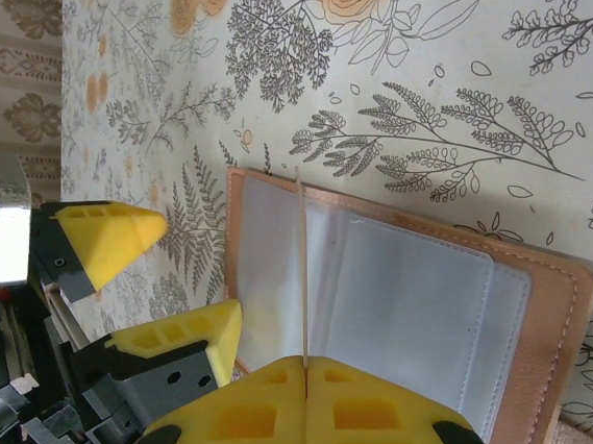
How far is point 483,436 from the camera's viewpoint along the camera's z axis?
0.110 meters

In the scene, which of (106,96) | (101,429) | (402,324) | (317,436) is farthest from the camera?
(106,96)

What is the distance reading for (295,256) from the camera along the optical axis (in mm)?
171

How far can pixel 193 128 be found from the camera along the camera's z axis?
9.84 inches

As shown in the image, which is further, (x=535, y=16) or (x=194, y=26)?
(x=194, y=26)

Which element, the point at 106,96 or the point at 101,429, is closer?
the point at 101,429

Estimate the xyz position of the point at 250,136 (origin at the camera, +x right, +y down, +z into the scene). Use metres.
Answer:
(-0.023, -0.043, 0.204)

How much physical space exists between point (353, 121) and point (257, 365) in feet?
0.411

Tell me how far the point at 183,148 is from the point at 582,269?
225mm

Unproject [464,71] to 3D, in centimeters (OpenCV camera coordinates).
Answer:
(5.0, -4.4, 11.9)

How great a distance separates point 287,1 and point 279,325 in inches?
5.68

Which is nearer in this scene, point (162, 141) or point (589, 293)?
point (589, 293)

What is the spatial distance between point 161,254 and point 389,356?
20.5 centimetres

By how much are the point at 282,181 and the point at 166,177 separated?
134mm

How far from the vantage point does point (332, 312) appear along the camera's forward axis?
0.159 meters

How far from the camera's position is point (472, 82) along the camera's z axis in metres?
0.117

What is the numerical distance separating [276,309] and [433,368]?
81 mm

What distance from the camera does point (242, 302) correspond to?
0.680 feet

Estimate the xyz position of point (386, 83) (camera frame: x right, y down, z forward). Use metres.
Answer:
(0.031, -0.048, 0.140)

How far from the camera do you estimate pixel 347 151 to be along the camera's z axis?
15.5 centimetres

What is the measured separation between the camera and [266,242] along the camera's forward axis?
0.188m

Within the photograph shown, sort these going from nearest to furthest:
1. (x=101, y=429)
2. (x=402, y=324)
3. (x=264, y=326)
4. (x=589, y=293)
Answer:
(x=589, y=293) < (x=402, y=324) < (x=101, y=429) < (x=264, y=326)

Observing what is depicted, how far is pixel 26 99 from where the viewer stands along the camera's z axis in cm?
57.1
